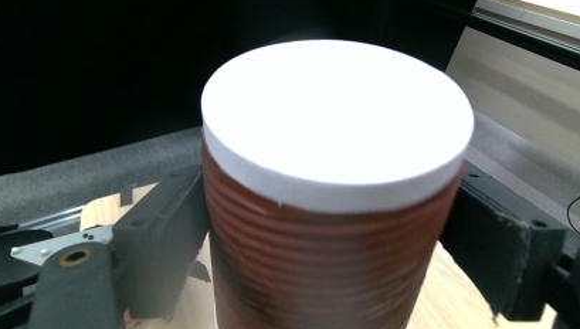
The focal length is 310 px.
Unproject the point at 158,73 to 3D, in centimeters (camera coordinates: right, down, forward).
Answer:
(-50.5, -35.1, 117.7)

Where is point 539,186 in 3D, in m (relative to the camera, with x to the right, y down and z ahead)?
(1.200, 0.106, 1.462)

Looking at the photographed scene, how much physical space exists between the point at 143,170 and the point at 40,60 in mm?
679

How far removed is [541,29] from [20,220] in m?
2.245

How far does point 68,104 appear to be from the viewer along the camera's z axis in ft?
3.670

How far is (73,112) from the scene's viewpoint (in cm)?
114.3

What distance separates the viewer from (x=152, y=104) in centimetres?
125.3

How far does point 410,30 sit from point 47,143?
1455 millimetres

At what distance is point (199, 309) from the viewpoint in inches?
15.96

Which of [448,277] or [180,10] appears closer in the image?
[448,277]

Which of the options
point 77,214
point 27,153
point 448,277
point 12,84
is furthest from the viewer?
point 77,214

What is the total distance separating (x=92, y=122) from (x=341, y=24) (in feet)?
3.399

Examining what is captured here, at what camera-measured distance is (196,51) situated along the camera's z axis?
1.163m

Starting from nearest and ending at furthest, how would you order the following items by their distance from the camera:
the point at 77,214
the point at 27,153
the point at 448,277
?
the point at 448,277 → the point at 27,153 → the point at 77,214

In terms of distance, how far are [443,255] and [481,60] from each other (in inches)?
50.63

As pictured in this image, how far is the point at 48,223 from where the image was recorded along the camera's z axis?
1.322m

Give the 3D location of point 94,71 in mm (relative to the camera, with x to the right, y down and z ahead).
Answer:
(-696, -331, 1091)

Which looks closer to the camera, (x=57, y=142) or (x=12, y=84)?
(x=12, y=84)

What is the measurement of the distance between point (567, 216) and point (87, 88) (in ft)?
6.554

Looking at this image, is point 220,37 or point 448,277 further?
point 220,37

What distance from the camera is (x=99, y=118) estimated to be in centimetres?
120.2

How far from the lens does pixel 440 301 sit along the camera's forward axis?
417 mm

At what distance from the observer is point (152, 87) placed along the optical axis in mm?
1205
